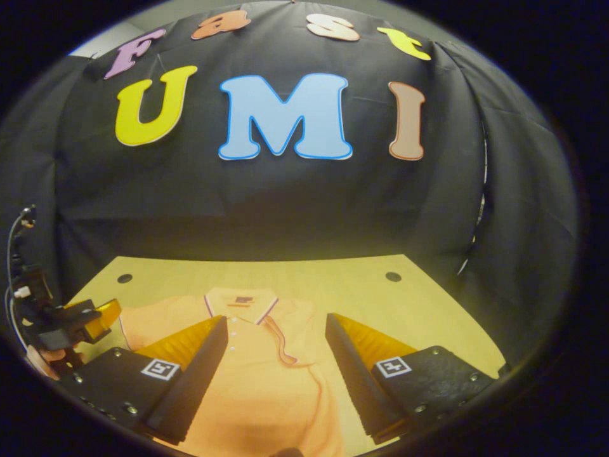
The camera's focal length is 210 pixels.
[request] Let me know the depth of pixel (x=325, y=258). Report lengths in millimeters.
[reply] 654
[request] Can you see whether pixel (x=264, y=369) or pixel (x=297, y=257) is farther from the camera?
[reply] pixel (x=297, y=257)
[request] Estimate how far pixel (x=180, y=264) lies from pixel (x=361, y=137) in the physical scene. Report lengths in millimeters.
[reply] 678
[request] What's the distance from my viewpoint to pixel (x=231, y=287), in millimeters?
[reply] 472
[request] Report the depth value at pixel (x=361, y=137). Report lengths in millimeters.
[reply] 495
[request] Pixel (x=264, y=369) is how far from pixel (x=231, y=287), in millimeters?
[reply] 270
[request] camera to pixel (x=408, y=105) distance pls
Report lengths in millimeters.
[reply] 455
